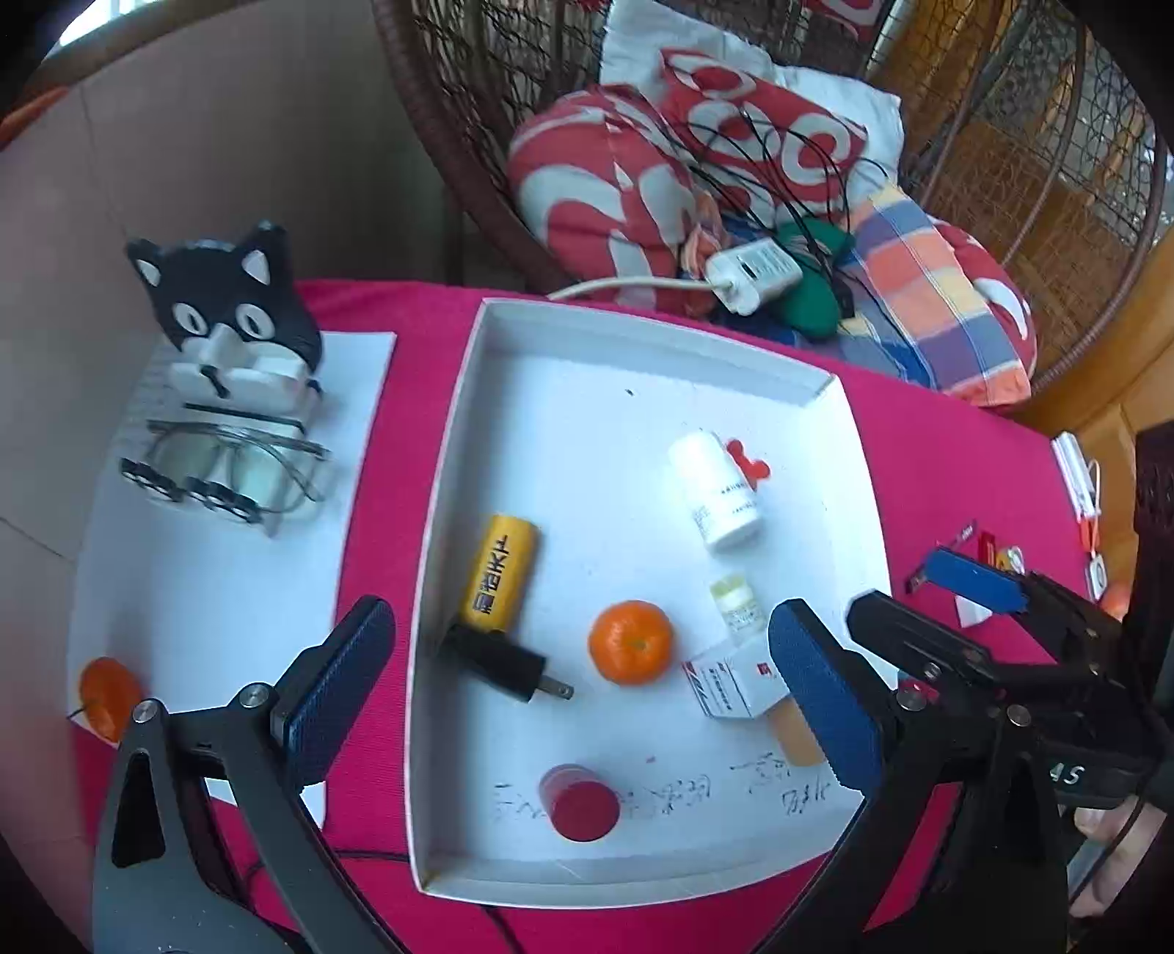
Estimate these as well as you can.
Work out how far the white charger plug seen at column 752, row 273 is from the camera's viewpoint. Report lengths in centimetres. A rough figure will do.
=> 34
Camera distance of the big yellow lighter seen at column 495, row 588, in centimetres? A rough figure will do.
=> 20
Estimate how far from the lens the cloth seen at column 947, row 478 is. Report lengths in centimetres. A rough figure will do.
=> 33
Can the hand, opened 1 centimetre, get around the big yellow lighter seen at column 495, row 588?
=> Nope.
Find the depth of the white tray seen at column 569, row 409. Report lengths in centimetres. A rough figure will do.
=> 27
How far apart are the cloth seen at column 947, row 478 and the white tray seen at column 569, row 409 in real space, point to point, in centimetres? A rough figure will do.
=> 37
